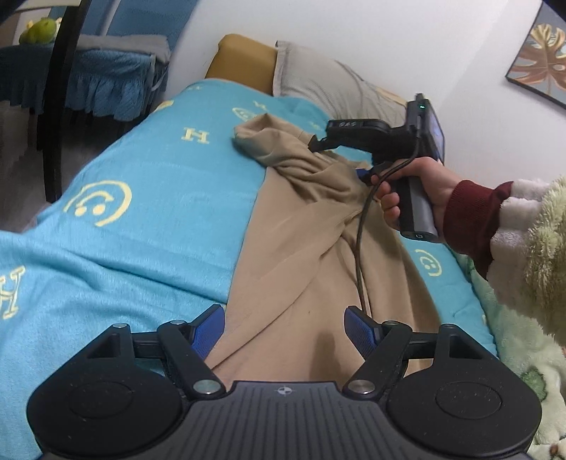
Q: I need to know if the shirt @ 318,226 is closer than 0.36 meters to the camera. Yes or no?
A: Yes.
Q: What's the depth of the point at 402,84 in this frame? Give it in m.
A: 1.027 meters.
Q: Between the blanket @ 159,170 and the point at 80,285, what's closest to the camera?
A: The point at 80,285.
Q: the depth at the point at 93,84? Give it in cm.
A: 53.7 centimeters.
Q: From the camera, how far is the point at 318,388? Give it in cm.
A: 5.9 centimeters.
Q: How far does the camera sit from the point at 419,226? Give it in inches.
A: 9.8 inches.
